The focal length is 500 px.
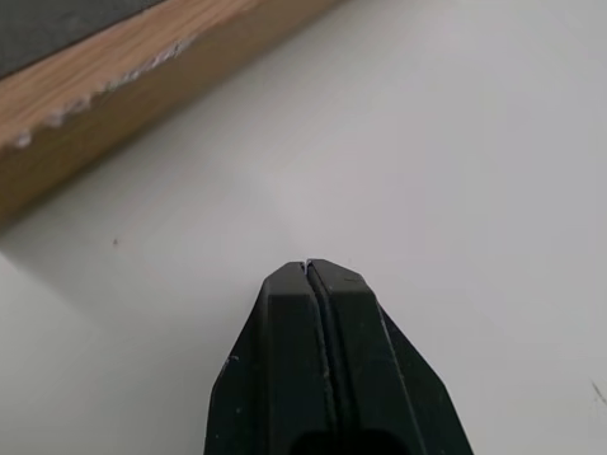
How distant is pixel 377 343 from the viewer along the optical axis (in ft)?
0.221

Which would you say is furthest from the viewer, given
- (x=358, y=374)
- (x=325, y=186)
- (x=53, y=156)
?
(x=325, y=186)

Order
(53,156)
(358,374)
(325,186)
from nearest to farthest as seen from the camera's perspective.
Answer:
(358,374), (53,156), (325,186)

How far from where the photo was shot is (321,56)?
14.4 centimetres

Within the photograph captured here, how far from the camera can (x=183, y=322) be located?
0.308ft

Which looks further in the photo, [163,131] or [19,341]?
[163,131]

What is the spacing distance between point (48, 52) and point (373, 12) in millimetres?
115

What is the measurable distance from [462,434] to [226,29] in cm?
8.8

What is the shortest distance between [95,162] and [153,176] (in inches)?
0.47

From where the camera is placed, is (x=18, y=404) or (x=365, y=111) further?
(x=365, y=111)

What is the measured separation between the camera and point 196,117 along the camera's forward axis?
11.5 centimetres

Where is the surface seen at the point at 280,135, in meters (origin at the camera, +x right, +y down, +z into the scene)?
(-0.006, -0.023, 0.124)

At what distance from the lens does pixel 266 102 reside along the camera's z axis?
127mm

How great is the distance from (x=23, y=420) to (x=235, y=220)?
55 mm

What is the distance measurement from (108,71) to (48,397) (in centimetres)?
5.6

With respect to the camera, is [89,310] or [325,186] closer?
[89,310]

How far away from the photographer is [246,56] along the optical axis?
127 millimetres

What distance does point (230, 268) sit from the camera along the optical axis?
0.103m

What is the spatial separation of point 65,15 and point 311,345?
6.9 centimetres

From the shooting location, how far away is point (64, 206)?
0.093 metres

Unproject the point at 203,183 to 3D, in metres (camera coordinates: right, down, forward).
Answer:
(-0.022, -0.010, 0.109)

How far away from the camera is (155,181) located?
0.104 meters

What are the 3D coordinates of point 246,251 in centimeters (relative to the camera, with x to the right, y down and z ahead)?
(-1.2, 0.5, 10.6)
